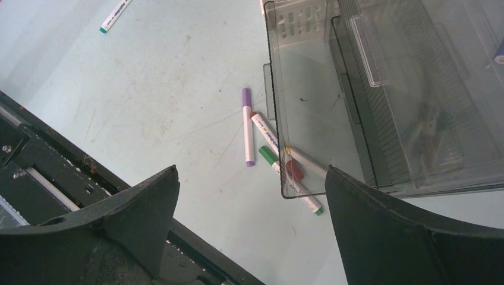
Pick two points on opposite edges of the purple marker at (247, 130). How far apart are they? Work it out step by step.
Physical size ≈ 12.4 cm
Edge pixels: (245, 88), (250, 166)
Size in the image = √((250 − 245)² + (166 − 88)²) = 78 px
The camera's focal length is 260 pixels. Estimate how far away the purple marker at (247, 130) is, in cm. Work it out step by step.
Depth = focal length × physical size / size in the image = 260 × 12.4 / 78 = 41.3 cm
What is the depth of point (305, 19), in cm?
35.6
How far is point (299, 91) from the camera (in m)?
0.39
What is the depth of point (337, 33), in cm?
33.7
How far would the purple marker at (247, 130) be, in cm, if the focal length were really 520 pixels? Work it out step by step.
Depth = focal length × physical size / size in the image = 520 × 12.4 / 78 = 82.7 cm
